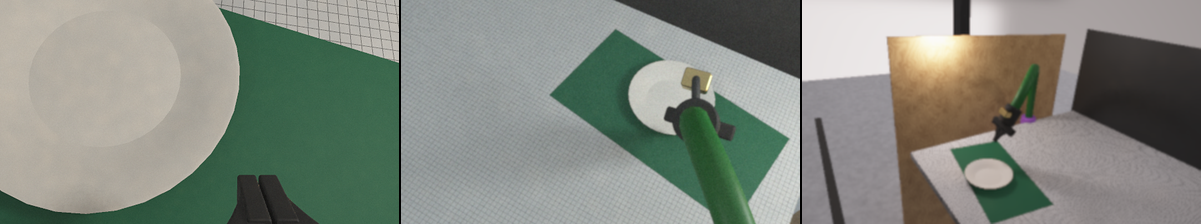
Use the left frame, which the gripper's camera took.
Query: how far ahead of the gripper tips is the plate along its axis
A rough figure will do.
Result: 0.11 m
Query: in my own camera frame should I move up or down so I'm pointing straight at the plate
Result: up
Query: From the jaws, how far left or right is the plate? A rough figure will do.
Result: left: 0.09 m
